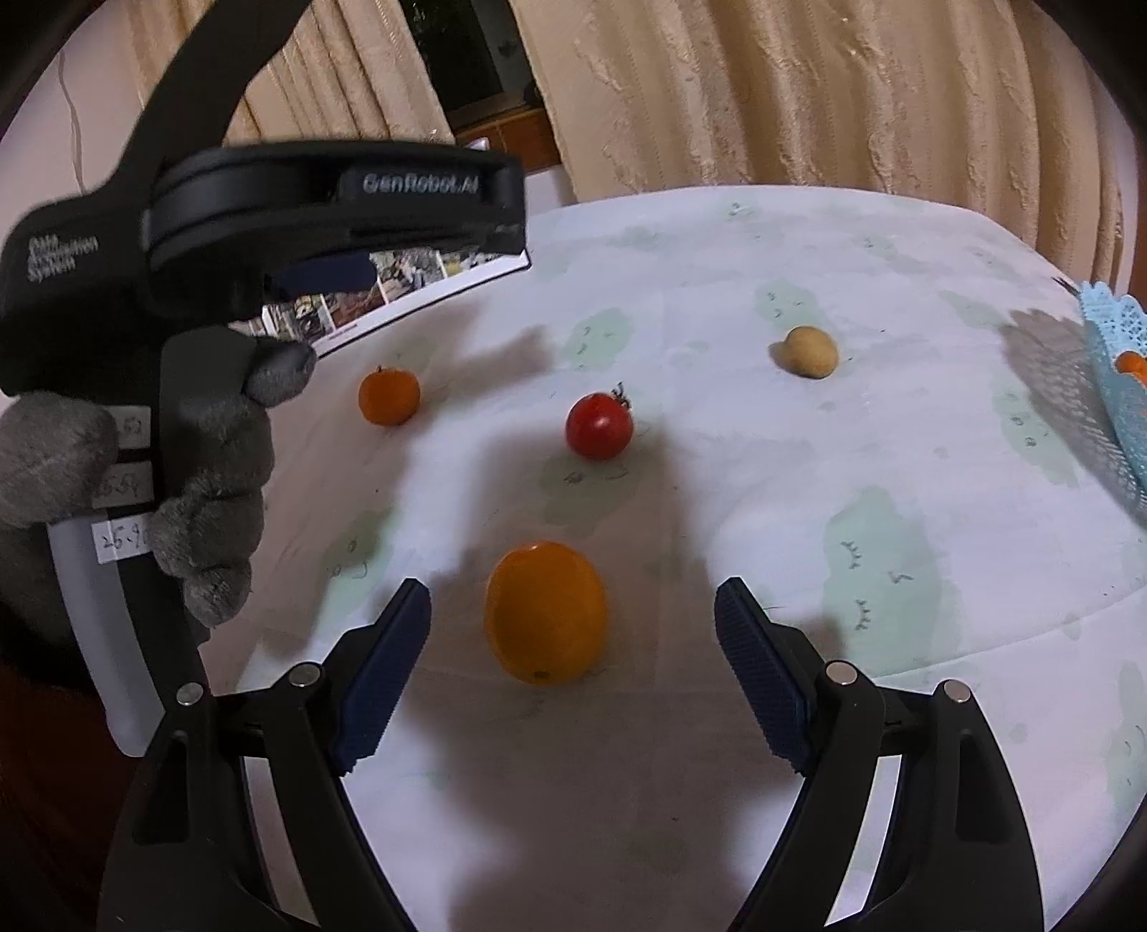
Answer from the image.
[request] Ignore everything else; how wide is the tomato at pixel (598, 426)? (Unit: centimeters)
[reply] Around 2.9 cm across.
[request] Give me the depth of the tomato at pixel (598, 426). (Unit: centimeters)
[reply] Its depth is about 17.6 cm.
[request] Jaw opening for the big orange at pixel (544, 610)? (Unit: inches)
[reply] It measures about 1.4 in.
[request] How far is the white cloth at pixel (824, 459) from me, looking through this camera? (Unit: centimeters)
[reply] Depth: 15.4 cm.
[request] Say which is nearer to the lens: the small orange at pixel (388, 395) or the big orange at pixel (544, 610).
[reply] I'd say the big orange.
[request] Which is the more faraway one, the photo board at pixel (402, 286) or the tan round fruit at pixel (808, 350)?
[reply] The photo board is more distant.
